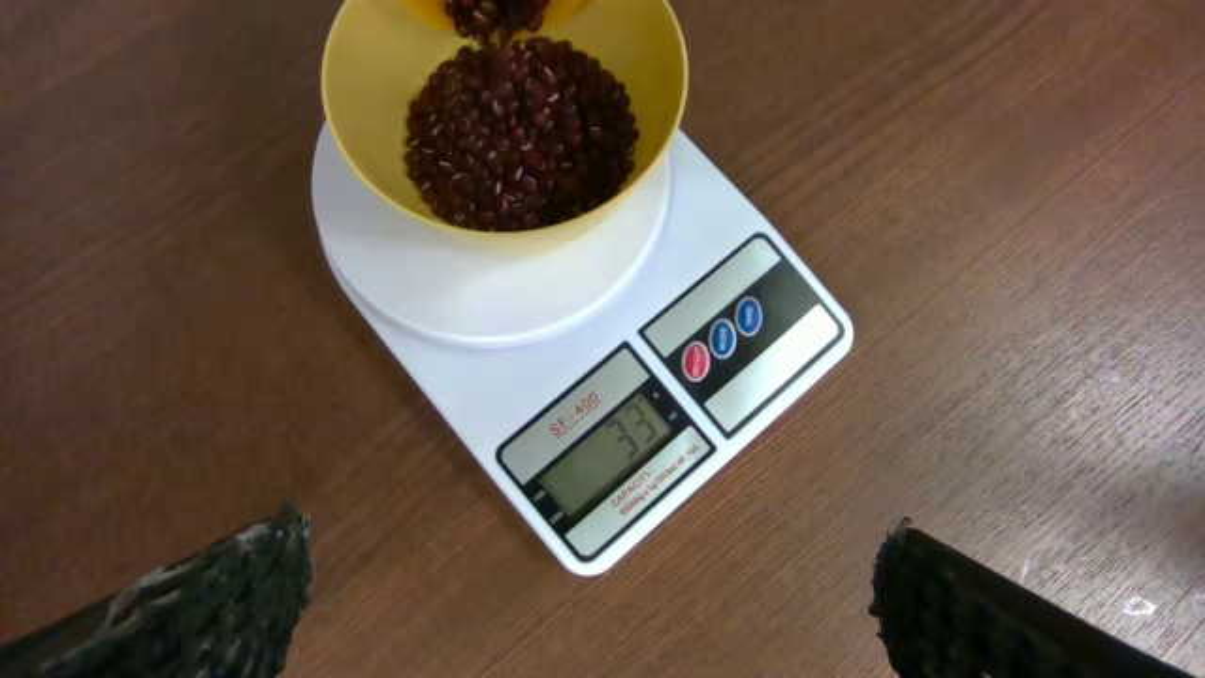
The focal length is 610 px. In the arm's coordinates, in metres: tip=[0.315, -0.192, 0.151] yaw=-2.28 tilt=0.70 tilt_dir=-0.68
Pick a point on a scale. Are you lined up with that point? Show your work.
Scale: at (454, 385)
Where the gripper would land if it went straight down: (608, 520)
Offset right in the picture ≈ -0.060 m
Offset up in the picture ≈ 0.050 m
Picture right, in the arm's axes = (cos(yaw), sin(yaw)) = (cos(-2.28), sin(-2.28)) = (-0.651, -0.759)
Picture up, in the arm's axes = (-sin(yaw), cos(yaw)) = (0.759, -0.651)
Move = offset right × picture right + offset up × picture up = -0.060 × (-0.651, -0.759) + 0.050 × (0.759, -0.651) = (0.077, 0.013) m
Target = tip + move = (0.315, -0.192) + (0.077, 0.013) = (0.392, -0.179) m
Length of the move = √(0.077² + 0.013²) = 0.078 m
Lined up (within 0.02 m)? 0.078 ≥ 0.02, so no
